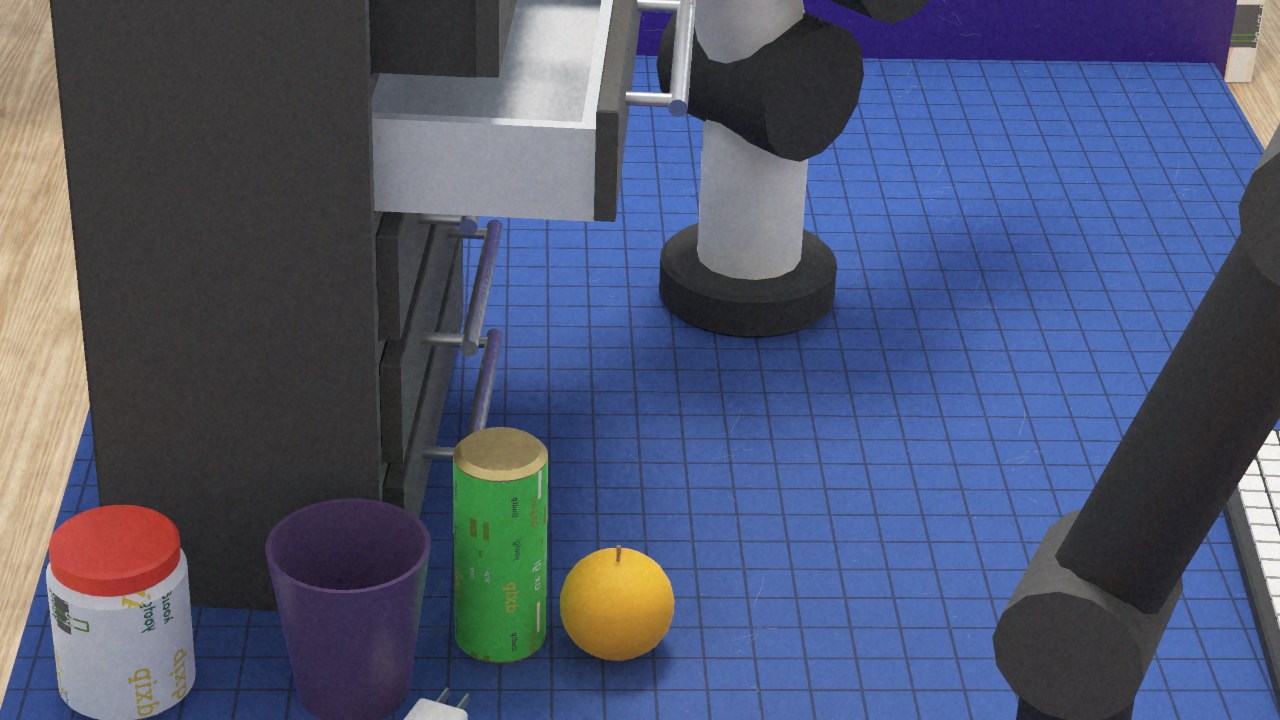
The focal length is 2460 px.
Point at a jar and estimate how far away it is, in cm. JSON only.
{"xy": [120, 613], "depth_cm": 132.2}
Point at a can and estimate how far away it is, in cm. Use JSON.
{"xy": [500, 544], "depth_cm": 137.4}
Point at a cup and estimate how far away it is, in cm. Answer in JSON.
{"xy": [355, 627], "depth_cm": 132.4}
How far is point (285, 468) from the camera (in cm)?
140.7
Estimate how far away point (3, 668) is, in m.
2.469
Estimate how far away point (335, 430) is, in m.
1.392
